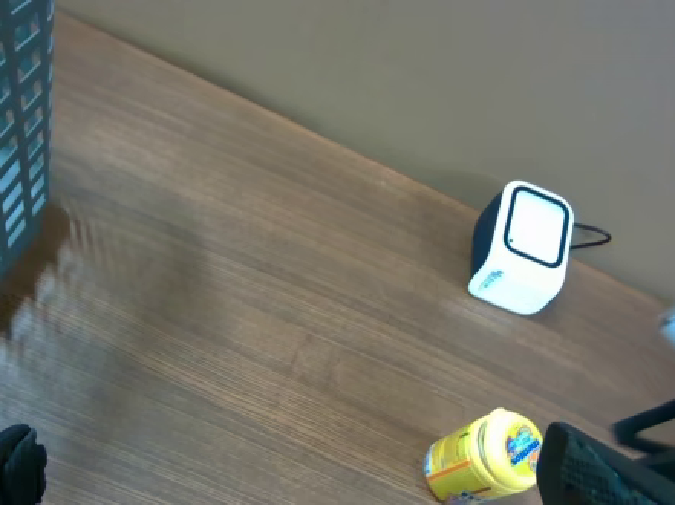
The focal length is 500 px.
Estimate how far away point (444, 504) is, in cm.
42.0
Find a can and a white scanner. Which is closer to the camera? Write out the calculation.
Can: at (479, 464), depth ≈ 35.5 cm
White scanner: at (524, 228), depth ≈ 53.5 cm
Comparison: 35.5 < 53.5
Closer to the camera: can
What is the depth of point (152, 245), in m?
0.483
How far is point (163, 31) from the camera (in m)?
0.632
